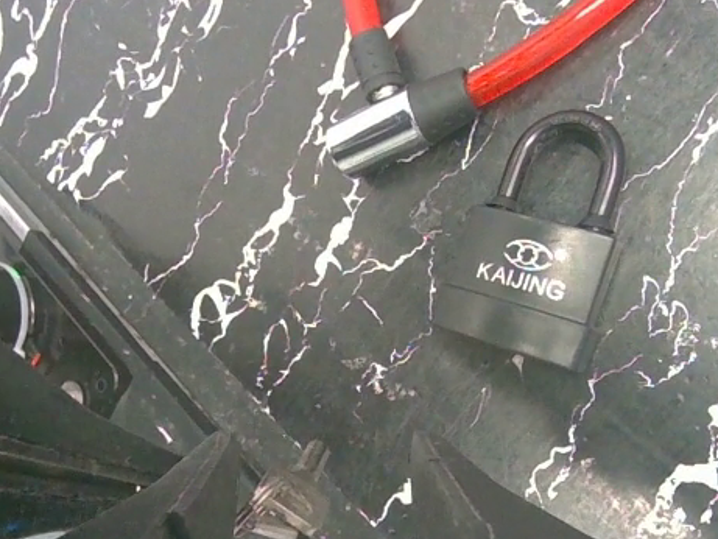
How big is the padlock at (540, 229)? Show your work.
Real span: about 8.7 cm
Edge pixels: (504, 347), (577, 110)
Span in pixels = sqrt((577 - 504)^2 + (347 - 110)^2) = 248 px
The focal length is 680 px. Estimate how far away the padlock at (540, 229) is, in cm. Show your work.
Depth = focal length * real span / span in pixels = 680 * 8.7 / 248 = 23.9 cm
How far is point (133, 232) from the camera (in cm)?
36.9
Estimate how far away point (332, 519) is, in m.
0.309
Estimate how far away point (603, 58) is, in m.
0.243
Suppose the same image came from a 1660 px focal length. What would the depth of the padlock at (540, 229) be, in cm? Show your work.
Depth = focal length * real span / span in pixels = 1660 * 8.7 / 248 = 58.2 cm
